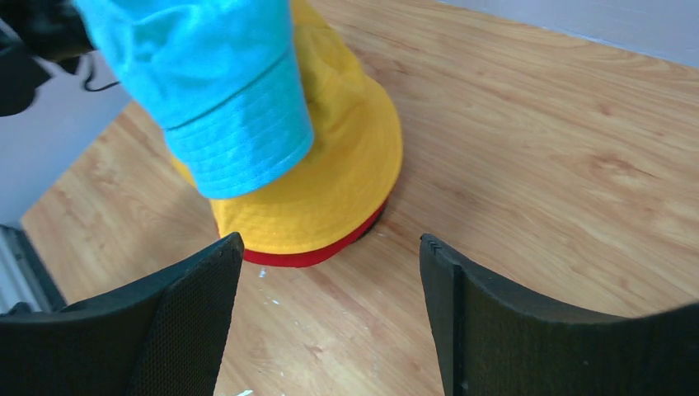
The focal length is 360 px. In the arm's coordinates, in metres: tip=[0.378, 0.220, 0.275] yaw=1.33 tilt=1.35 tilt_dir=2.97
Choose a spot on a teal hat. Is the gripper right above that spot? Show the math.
Teal hat: at (199, 54)
Where the gripper would land: (411, 324)
Offset right in the image: about -0.065 m
Offset up in the image: about 0.099 m
Image right, in the arm's axes = (cos(yaw), sin(yaw)) = (cos(1.33), sin(1.33)) = (0.238, 0.971)
Image up, in the arm's axes = (-sin(yaw), cos(yaw)) = (-0.971, 0.238)
Move = offset right * image right + offset up * image up = -0.065 * (0.238, 0.971) + 0.099 * (-0.971, 0.238) = (-0.112, -0.040) m
Goal = tip + move = (0.378, 0.220) + (-0.112, -0.040) = (0.266, 0.180) m
Distance to move = sqrt((-0.112)^2 + (-0.040)^2) = 0.119 m
Lined up (within 0.02 m)? 0.119 >= 0.02, so no
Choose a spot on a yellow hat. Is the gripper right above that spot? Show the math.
Yellow hat: at (297, 214)
Where the gripper would land: (411, 324)
Offset right in the image: about -0.070 m
Offset up in the image: about 0.069 m
Image right, in the arm's axes = (cos(yaw), sin(yaw)) = (cos(1.33), sin(1.33)) = (0.238, 0.971)
Image up, in the arm's axes = (-sin(yaw), cos(yaw)) = (-0.971, 0.238)
Move = offset right * image right + offset up * image up = -0.070 * (0.238, 0.971) + 0.069 * (-0.971, 0.238) = (-0.084, -0.052) m
Goal = tip + move = (0.378, 0.220) + (-0.084, -0.052) = (0.294, 0.168) m
Distance to move = sqrt((-0.084)^2 + (-0.052)^2) = 0.099 m
Lined up (within 0.02 m)? 0.099 >= 0.02, so no
